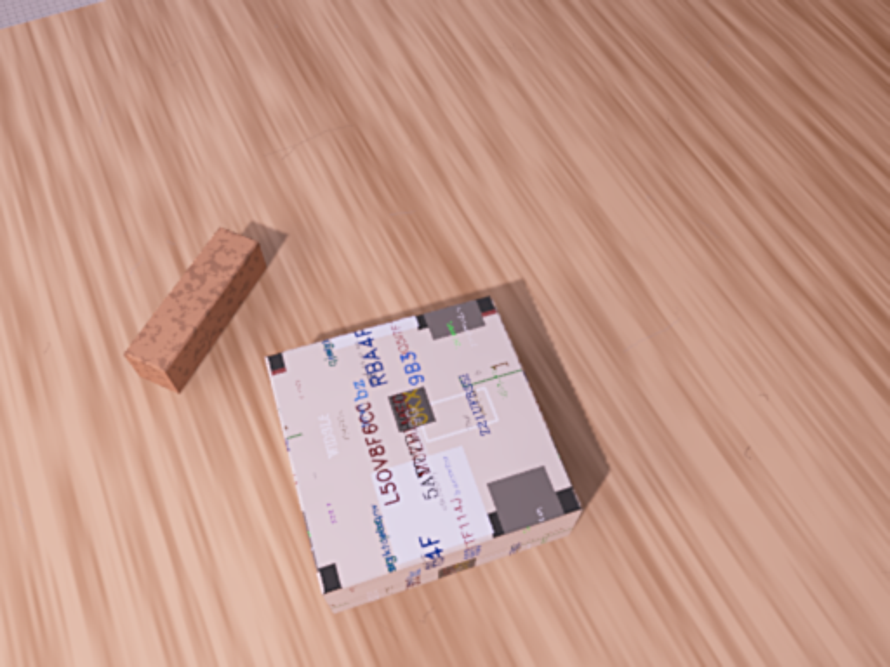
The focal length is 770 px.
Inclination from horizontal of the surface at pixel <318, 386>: 0 degrees
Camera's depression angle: 60 degrees
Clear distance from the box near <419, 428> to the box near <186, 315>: 39 millimetres
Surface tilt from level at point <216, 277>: 1 degree
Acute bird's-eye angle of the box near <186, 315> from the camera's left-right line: 66 degrees
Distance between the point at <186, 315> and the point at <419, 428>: 115 millimetres
